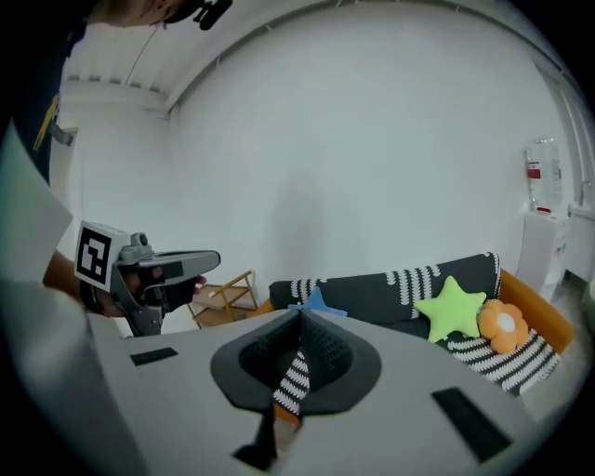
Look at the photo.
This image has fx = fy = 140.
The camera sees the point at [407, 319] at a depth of 0.633 meters.
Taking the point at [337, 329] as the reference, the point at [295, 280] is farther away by 0.900 meters.
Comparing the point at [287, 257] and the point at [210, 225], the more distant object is the point at [210, 225].
